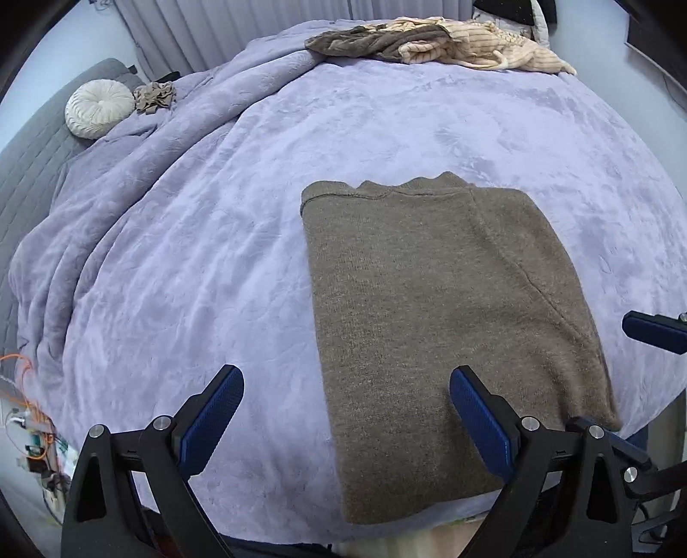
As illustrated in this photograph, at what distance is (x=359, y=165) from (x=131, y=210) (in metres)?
0.369

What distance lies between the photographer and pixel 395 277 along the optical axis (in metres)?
0.170

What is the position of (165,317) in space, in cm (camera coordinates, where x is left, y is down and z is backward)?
(19.9, 2.8, -24.5)

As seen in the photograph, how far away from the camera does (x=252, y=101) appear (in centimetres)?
41.4

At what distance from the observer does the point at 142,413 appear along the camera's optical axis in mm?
201

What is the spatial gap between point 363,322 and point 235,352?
0.418ft

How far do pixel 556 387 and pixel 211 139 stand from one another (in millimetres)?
566

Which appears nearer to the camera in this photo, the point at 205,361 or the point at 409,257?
the point at 409,257

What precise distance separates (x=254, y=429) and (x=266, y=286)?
5.02 inches

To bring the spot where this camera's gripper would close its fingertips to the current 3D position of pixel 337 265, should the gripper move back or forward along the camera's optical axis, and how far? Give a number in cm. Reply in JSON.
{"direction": "forward", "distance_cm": 4.8}

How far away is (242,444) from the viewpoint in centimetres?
18.1

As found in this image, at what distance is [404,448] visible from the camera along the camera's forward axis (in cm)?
11.3

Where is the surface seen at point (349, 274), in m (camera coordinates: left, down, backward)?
(-0.003, -0.012, -0.174)

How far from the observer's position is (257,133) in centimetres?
36.7

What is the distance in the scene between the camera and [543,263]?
0.507ft

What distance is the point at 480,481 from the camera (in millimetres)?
96

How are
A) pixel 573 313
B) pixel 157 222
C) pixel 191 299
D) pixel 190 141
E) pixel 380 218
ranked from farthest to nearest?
1. pixel 190 141
2. pixel 157 222
3. pixel 191 299
4. pixel 380 218
5. pixel 573 313

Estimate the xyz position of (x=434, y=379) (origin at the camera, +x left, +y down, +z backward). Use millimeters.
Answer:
(-48, 46, -131)

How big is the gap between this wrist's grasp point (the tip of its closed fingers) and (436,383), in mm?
51

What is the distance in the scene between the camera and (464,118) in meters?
0.316

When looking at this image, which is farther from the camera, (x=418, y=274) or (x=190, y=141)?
(x=190, y=141)

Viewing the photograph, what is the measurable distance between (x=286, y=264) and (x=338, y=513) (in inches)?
8.59

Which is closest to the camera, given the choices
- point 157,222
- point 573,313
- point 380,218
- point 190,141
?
point 573,313

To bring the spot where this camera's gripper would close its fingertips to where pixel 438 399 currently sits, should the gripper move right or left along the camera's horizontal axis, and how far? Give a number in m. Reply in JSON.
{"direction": "right", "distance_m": 0.048}

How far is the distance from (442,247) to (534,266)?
0.237ft

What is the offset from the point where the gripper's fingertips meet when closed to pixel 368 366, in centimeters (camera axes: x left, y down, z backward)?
(-1.3, 0.6, -1.1)

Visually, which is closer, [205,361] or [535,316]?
[535,316]
